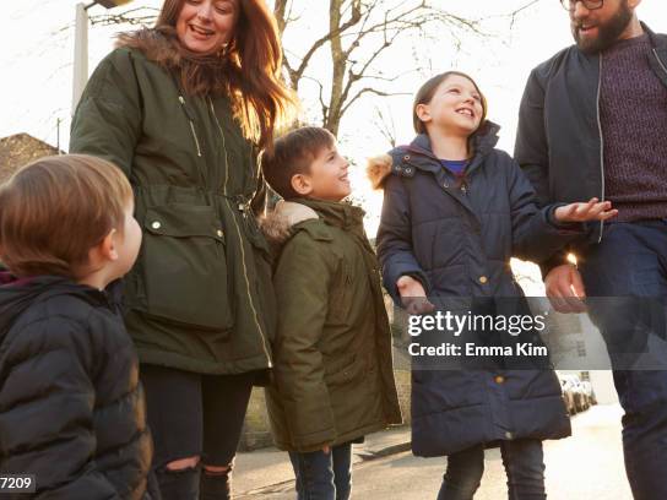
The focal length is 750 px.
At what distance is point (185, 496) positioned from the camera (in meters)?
2.18

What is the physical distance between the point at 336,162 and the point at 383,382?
1.03 metres

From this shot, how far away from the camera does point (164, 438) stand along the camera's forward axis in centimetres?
216

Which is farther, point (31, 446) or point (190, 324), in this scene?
point (190, 324)

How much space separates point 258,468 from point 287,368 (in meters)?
5.25

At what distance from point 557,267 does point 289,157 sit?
128cm

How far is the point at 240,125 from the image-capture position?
2680mm

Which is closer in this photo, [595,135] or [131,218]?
[131,218]

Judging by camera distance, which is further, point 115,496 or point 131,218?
point 131,218

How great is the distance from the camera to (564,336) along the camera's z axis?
3.16 meters

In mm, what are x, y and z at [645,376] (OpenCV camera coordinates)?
(1043, 424, 2501)

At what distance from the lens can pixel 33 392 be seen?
1.58 metres

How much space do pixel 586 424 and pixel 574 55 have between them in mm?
16786

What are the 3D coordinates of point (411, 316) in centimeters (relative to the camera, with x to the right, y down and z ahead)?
(30, 26, 289)

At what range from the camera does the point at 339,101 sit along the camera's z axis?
41.1 feet

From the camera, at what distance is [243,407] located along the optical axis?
8.19ft

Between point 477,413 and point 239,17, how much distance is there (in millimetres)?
1720

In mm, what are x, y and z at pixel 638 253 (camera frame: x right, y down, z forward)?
(1085, 11, 2665)

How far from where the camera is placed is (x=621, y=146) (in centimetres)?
283

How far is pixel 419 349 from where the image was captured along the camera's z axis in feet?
9.56

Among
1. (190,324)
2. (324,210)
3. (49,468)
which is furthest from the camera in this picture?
(324,210)

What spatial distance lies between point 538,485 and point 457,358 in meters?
0.52

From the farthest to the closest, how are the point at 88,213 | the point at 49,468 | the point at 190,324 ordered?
the point at 190,324 → the point at 88,213 → the point at 49,468
